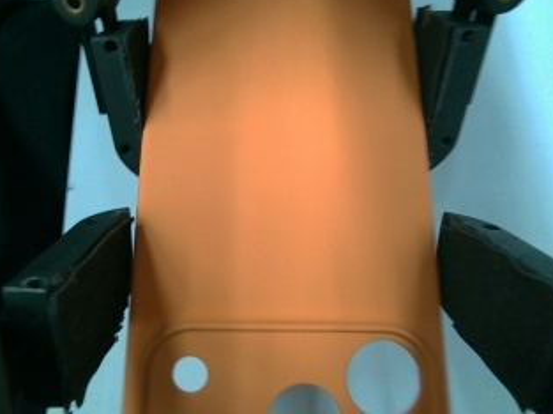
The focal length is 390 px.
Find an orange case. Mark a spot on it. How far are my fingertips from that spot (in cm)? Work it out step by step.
Where the fingertips would meet: pixel (276, 224), depth: about 11.2 cm
Orange case: pixel (285, 276), depth: about 8.0 cm
Ahead = object depth - fingertip depth = 8.0 - 11.2 = -3.2 cm
Right of the fingertips: about -0.1 cm
Down from the fingertips: about 0.9 cm
Total distance = sqrt(ahead^2 + right^2 + down^2) = sqrt((-3.2)^2 + (-0.1)^2 + 0.9^2) = 3.3 cm
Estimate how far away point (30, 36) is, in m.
0.283
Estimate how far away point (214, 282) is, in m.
0.079
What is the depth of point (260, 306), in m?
0.078
